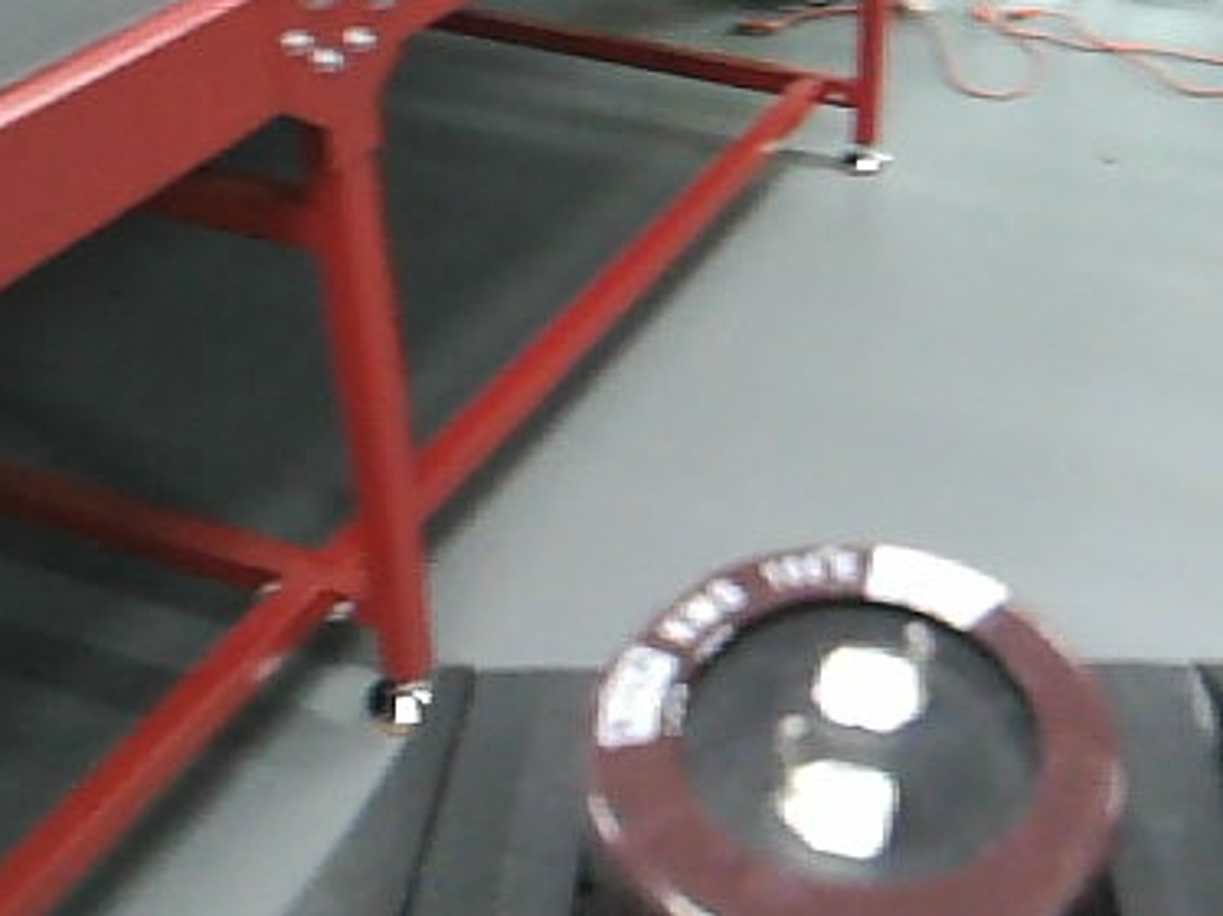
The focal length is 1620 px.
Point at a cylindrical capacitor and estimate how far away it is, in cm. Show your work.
Pixel: (855, 773)
Endpoints: (596, 863), (1103, 863)
Size in the image = 1103 - 596 = 507 px
Physical size ≈ 2.8 cm
Depth = focal length * physical size / size in the image = 1620 * 2.8 / 507 = 8.9 cm
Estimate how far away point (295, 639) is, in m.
1.496
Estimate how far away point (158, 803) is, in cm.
147.7
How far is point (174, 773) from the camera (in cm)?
150.3
